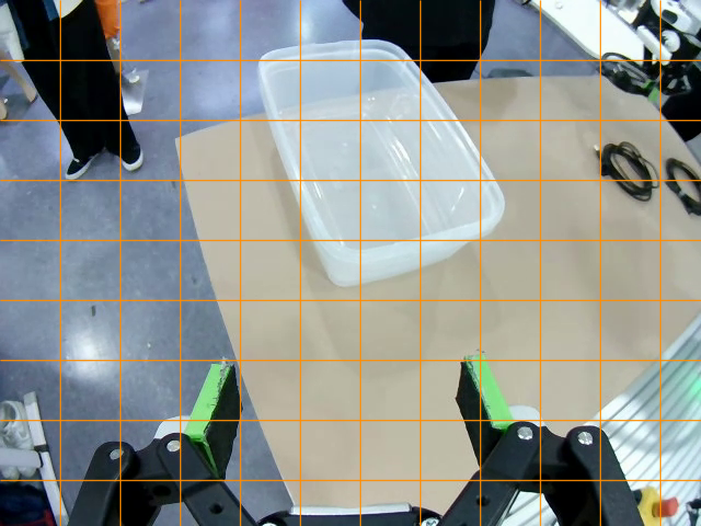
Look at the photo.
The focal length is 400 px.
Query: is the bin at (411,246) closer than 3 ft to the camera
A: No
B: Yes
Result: B
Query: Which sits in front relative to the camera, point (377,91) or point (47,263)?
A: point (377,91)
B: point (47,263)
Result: A
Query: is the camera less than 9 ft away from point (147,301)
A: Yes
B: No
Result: A
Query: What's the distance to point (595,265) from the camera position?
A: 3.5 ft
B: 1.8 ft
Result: B
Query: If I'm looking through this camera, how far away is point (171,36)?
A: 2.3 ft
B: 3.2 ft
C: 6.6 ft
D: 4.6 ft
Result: C
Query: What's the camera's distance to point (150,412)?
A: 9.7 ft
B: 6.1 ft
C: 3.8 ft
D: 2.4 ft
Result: C
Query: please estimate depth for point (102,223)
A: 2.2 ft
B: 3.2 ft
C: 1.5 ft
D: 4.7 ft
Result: D
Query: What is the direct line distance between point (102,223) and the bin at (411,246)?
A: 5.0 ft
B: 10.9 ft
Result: A
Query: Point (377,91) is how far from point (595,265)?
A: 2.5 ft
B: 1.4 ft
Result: B
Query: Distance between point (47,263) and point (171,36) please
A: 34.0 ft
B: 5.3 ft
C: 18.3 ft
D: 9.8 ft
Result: B
